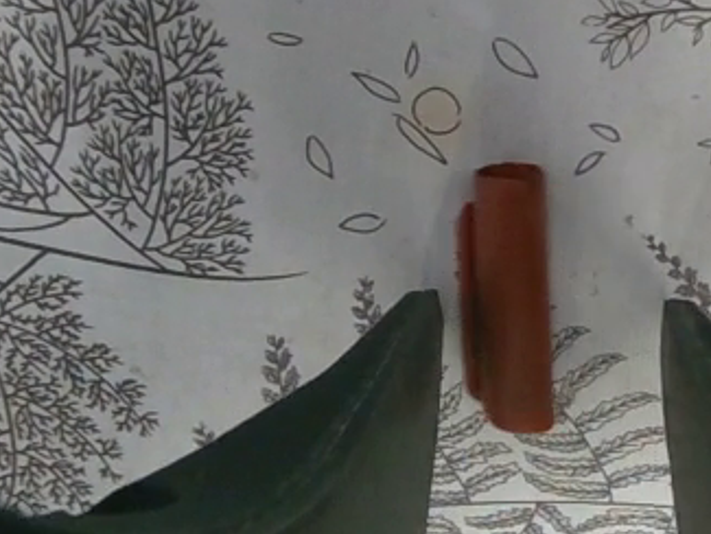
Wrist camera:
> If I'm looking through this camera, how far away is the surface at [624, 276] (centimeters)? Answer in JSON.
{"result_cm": 14.7}
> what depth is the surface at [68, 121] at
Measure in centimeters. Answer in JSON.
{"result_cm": 15.1}
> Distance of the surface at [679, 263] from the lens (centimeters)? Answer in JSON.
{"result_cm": 14.5}
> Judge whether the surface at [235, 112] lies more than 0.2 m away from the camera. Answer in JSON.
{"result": false}
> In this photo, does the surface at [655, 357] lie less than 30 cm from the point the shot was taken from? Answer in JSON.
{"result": true}
